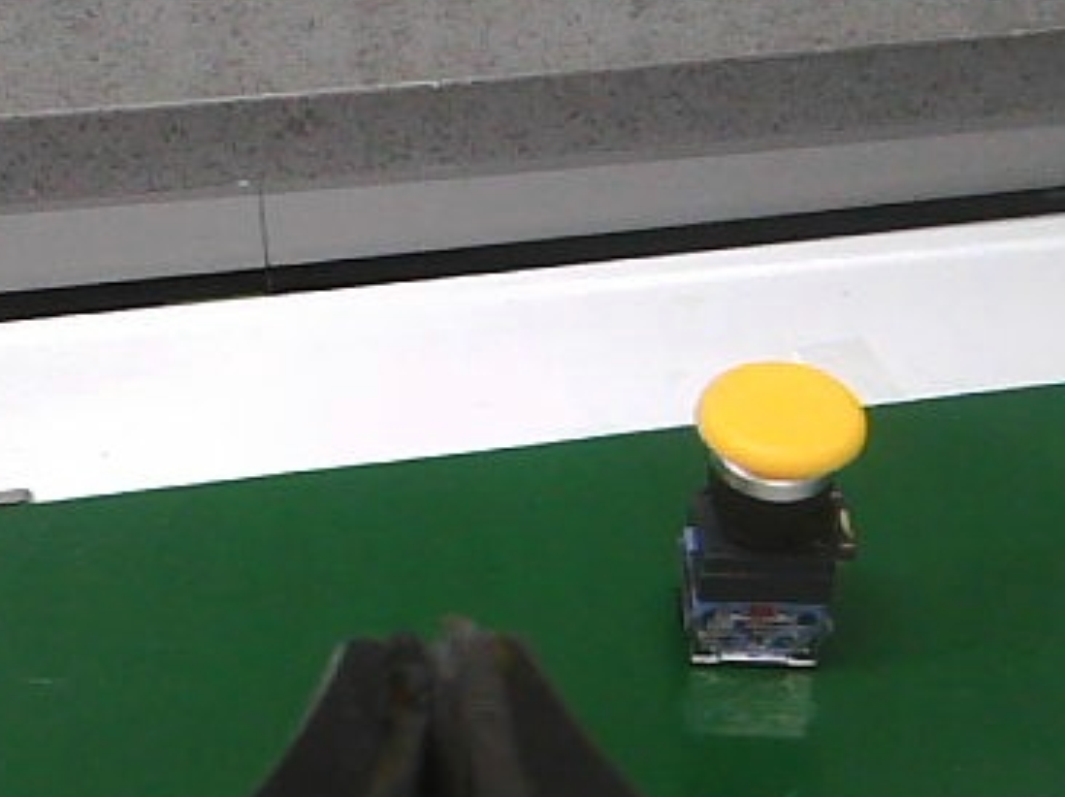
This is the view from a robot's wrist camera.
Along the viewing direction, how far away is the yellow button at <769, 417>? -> That's 33.2 cm.
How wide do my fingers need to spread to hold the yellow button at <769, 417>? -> Somewhere near 3.7 cm.
